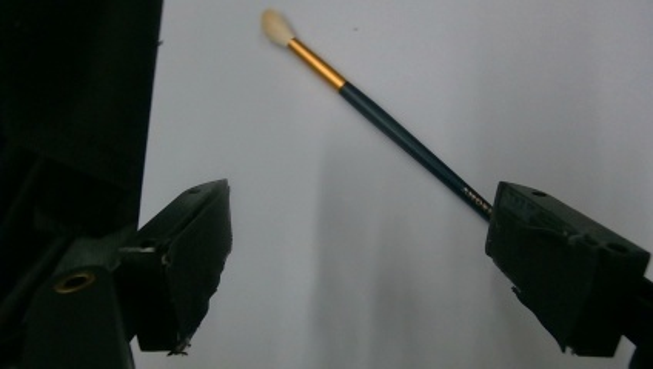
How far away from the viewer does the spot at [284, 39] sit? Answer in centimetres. 16.7
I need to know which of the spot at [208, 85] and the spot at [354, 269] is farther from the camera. spot at [208, 85]
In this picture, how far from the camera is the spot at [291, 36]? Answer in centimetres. 16.7
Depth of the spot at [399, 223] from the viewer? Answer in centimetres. 15.0
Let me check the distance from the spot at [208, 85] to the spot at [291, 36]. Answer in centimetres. 5.0
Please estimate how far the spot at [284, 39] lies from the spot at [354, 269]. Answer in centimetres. 11.8
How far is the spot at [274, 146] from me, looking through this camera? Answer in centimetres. 16.4
